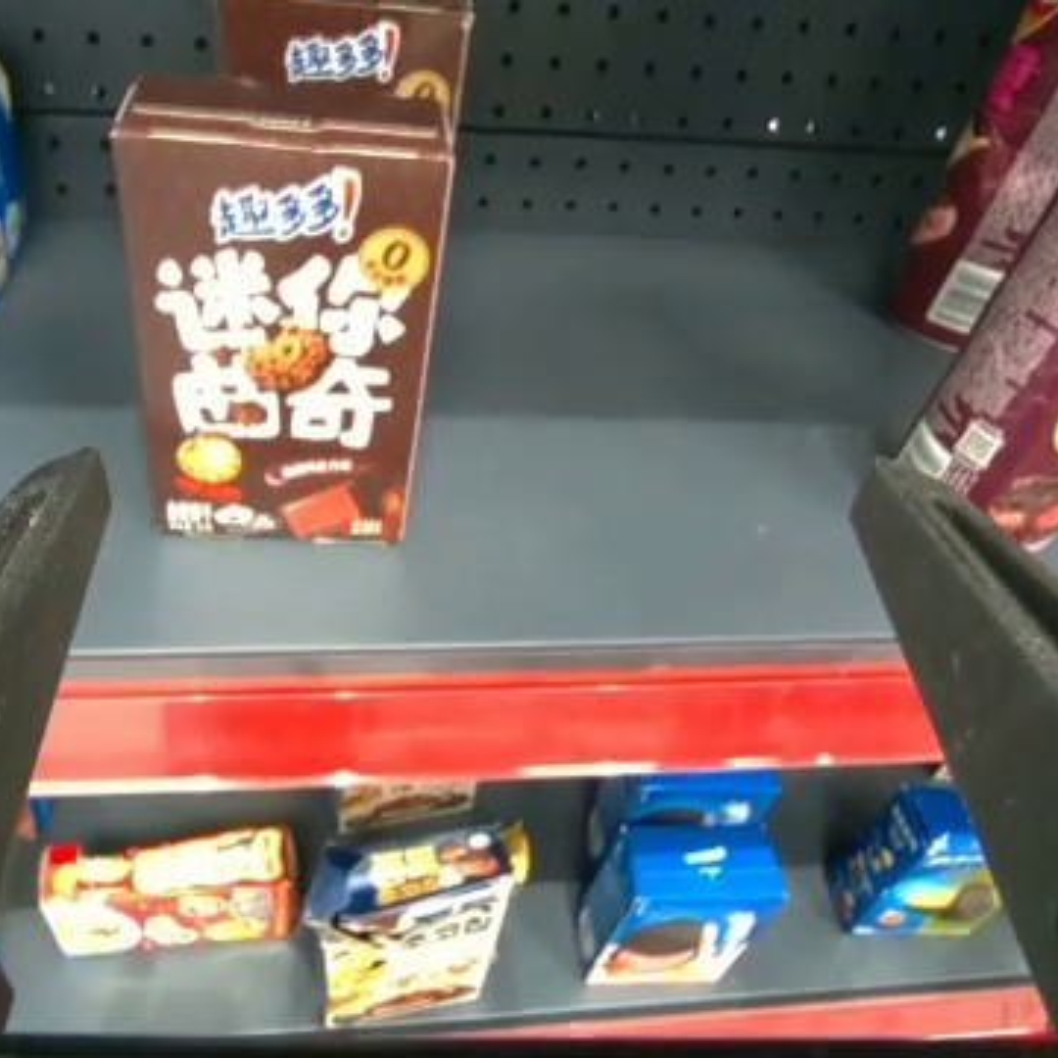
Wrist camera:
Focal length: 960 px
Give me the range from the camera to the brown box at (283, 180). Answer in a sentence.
The camera is 25.8 centimeters from the brown box at (283, 180).
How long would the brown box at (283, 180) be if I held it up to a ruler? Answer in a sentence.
It's about 15.0 centimeters long.
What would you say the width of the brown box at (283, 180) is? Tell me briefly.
8.8 centimeters or so.
